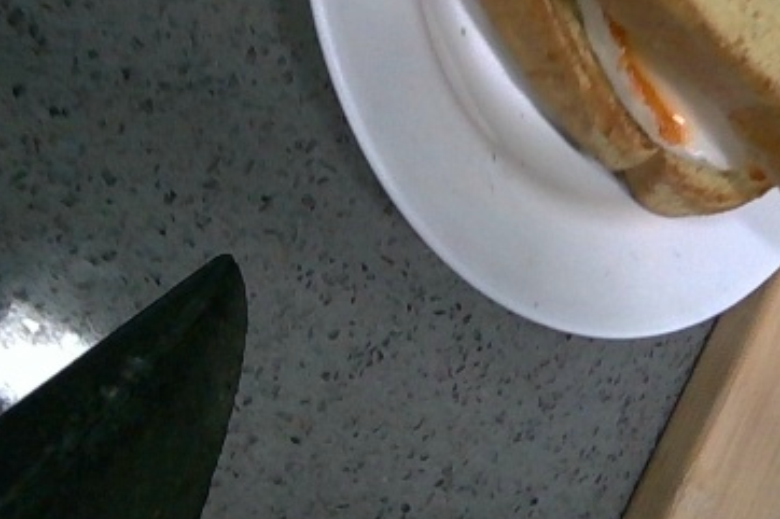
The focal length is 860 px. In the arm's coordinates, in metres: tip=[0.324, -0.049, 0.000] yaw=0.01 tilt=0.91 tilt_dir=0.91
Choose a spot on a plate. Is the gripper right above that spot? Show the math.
Plate: pixel (518, 212)
Spot straight below the gripper: (254, 288)
Gap right in the picture ≈ 0.050 m
Gap up in the picture ≈ 0.018 m
Picture right, in the arm's axes = (cos(yaw), sin(yaw)) = (cos(0.01), sin(0.01)) = (1.000, 0.010)
Picture up, in the arm's axes = (-sin(yaw), cos(yaw)) = (-0.010, 1.000)
Move = gap right × picture right + gap up × picture up = 0.050 × (1.000, 0.010) + 0.018 × (-0.010, 1.000) = (0.050, 0.018) m
Goal = tip + move = (0.324, -0.049) + (0.050, 0.018) = (0.374, -0.031) m
Distance to move = √(0.050² + 0.018²) = 0.053 m
Lined up (within 0.02 m)? 0.053 ≥ 0.02, so no
